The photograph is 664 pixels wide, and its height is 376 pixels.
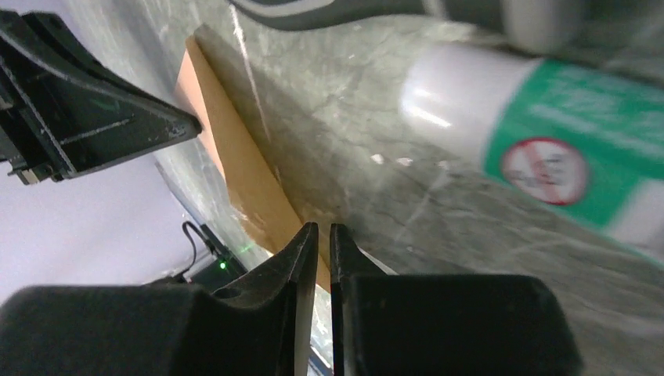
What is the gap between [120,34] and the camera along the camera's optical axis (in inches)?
11.40

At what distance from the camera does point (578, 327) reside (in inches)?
3.11

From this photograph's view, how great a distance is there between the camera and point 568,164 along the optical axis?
4.1 centimetres

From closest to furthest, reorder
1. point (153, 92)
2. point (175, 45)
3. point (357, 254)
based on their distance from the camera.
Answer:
1. point (357, 254)
2. point (175, 45)
3. point (153, 92)

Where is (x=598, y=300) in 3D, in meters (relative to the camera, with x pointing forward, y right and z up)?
(0.071, 0.055, -0.024)

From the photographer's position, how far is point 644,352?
0.227ft

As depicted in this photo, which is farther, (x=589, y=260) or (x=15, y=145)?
(x=15, y=145)

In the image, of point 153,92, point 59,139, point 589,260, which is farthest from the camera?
point 153,92

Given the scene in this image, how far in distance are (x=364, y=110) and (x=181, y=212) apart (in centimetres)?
79.1

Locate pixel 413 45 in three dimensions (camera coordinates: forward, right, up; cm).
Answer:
(7.2, 1.6, 3.0)

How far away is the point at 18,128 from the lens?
0.21 m

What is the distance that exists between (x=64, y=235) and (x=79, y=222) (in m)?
0.03

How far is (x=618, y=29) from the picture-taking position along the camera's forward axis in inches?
1.77

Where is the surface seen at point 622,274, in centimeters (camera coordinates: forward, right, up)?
(6.4, 5.4, -1.7)

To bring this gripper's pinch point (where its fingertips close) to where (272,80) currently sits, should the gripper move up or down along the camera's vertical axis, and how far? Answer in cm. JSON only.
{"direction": "up", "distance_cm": 5.8}

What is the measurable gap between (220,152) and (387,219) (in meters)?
0.10

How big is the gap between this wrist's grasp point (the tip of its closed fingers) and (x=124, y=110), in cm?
16.6

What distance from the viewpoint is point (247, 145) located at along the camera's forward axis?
0.17m

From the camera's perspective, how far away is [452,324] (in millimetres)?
31

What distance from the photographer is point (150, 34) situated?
21.9 cm

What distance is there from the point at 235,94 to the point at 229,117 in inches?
0.51

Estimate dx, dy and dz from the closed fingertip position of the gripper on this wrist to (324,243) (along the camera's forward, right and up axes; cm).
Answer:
(2.0, -0.1, -1.0)

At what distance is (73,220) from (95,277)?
0.513ft

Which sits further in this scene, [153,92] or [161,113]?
[153,92]

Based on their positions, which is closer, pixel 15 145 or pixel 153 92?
pixel 15 145

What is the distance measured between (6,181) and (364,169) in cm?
67.6

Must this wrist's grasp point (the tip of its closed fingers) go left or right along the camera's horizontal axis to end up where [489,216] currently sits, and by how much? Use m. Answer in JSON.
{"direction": "right", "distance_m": 0.042}
